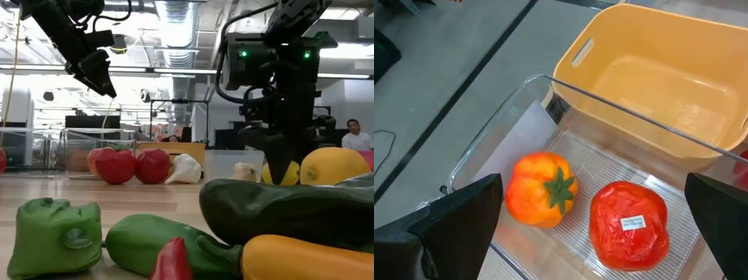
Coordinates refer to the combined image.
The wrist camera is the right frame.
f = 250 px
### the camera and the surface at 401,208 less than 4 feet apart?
No

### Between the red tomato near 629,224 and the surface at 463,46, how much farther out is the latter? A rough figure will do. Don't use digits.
Six feet

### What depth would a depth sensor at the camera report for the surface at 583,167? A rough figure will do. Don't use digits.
One foot

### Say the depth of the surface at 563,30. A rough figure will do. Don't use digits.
Five feet

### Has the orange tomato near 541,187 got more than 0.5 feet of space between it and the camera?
Yes

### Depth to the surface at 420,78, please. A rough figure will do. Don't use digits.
Six feet

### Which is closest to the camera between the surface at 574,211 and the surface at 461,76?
The surface at 574,211

